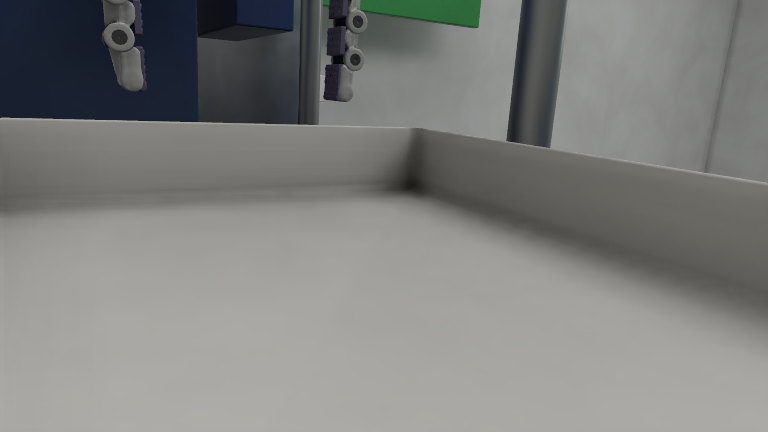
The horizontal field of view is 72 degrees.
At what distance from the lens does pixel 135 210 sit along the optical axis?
9.07 inches

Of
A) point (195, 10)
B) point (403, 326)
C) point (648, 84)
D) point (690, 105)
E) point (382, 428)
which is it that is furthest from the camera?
point (690, 105)

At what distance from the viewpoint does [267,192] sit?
275 mm

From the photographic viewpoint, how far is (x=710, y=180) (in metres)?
0.171

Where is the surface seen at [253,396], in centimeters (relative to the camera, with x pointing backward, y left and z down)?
(-9.9, 2.4, 3.4)

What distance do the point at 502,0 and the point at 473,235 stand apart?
2747 millimetres

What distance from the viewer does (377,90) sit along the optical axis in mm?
2447

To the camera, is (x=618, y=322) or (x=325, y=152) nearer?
(x=618, y=322)

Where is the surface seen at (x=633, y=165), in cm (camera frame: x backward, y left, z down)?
(-19.4, -9.1, -1.8)

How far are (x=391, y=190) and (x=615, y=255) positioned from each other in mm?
140

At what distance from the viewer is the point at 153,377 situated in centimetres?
10.3

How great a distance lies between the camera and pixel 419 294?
15.4 cm

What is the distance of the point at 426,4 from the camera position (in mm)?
2179

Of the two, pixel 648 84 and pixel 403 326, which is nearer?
pixel 403 326

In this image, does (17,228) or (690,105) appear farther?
(690,105)

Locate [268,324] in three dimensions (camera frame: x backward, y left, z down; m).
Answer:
(-0.129, 0.028, 0.026)

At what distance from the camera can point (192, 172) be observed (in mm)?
256

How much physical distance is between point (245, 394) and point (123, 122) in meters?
0.180

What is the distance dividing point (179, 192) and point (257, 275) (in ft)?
0.374

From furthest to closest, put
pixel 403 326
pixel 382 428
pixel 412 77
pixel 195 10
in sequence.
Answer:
pixel 412 77
pixel 195 10
pixel 403 326
pixel 382 428

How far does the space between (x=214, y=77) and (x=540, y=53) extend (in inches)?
20.11

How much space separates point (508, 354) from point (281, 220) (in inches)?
5.24

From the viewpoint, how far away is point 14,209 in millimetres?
219
